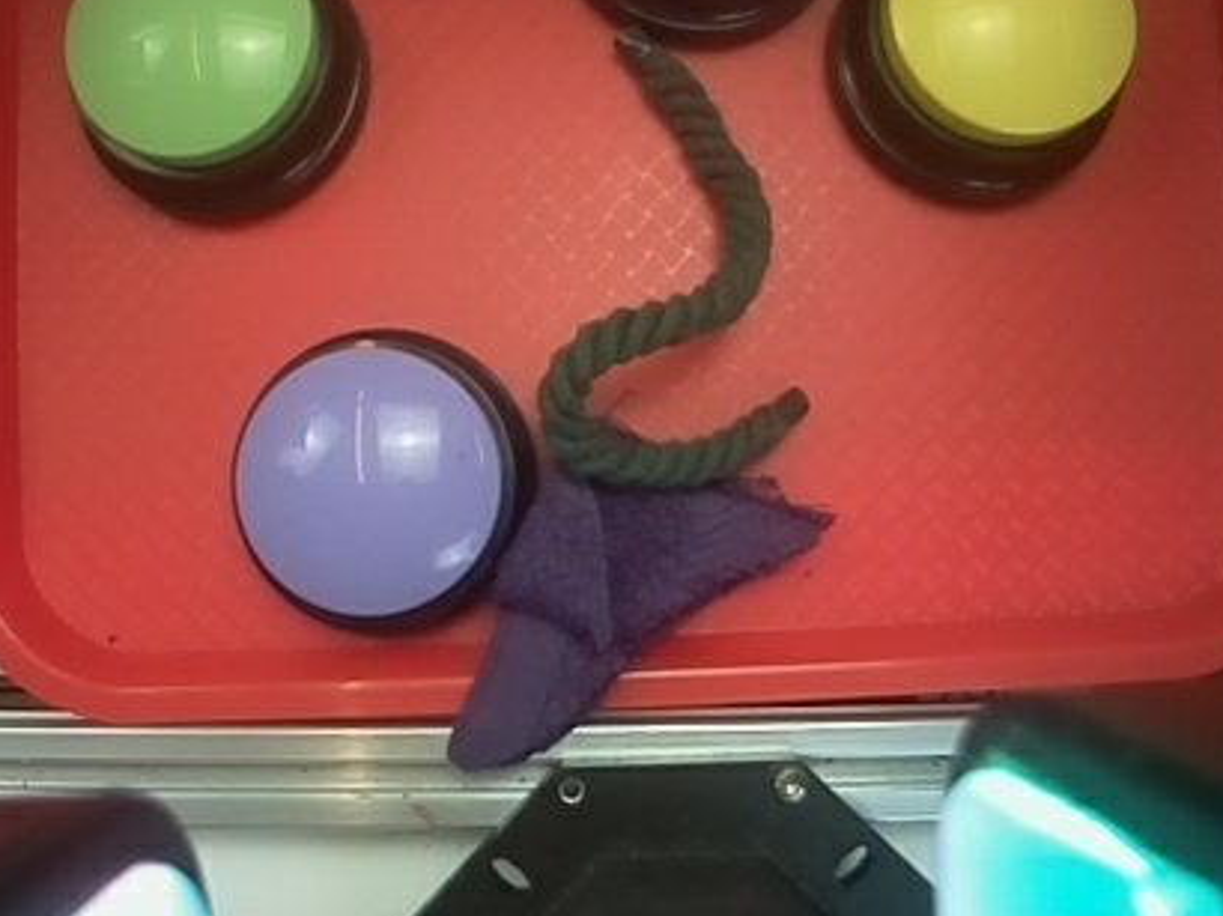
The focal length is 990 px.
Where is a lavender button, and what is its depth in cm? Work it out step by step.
Pixel: (371, 472)
Endpoints: (302, 606), (456, 350)
Span in pixels = √((456 − 302)² + (606 − 350)²) = 299 px
Real span ≈ 7.9 cm
Distance = focal length × real span / span in pixels = 990 × 7.9 / 299 = 26.2 cm
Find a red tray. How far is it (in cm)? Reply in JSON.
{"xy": [1030, 425], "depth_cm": 29.0}
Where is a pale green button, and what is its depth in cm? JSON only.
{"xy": [192, 43], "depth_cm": 25.2}
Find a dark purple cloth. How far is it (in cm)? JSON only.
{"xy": [610, 577], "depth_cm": 26.4}
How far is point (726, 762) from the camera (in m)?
0.267
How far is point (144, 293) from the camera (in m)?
0.283
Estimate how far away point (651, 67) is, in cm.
28.2
